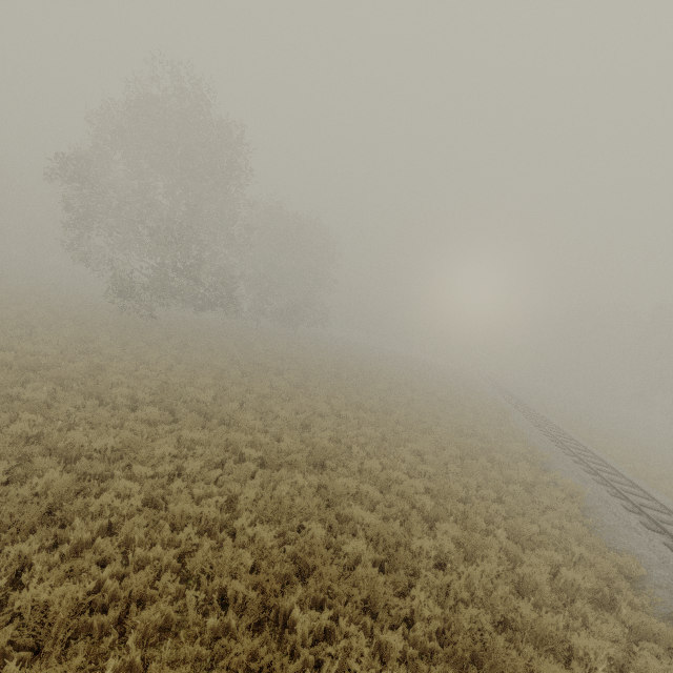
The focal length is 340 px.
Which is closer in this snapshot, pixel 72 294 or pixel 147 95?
pixel 147 95

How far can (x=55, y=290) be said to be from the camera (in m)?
30.4

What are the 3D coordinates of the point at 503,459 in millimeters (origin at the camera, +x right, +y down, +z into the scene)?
(7465, 5487, 15070)

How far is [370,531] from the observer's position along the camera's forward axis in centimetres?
734

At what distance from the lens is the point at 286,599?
5.64m

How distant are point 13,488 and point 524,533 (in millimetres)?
12123

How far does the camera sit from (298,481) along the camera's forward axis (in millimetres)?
9008

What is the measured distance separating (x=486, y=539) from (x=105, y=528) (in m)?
8.15

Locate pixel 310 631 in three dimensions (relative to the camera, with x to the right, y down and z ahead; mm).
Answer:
(-393, 4503, 5137)

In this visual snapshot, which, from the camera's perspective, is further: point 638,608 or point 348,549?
point 638,608

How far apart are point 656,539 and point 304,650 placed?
470 inches

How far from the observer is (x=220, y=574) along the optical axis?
5688 mm

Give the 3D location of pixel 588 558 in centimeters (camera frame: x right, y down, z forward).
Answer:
(655, 579, 876)

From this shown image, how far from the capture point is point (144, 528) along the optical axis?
6121mm

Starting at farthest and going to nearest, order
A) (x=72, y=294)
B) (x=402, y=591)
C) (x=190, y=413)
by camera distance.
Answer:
(x=72, y=294) > (x=190, y=413) > (x=402, y=591)

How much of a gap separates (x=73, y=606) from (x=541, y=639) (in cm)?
746

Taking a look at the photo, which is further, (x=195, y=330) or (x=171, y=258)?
(x=195, y=330)

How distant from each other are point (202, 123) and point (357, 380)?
21136 millimetres

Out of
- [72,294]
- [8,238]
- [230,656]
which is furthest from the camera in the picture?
[8,238]

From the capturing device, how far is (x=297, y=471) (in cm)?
960

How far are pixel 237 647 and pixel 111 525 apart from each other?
3.75 meters

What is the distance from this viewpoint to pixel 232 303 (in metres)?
29.8
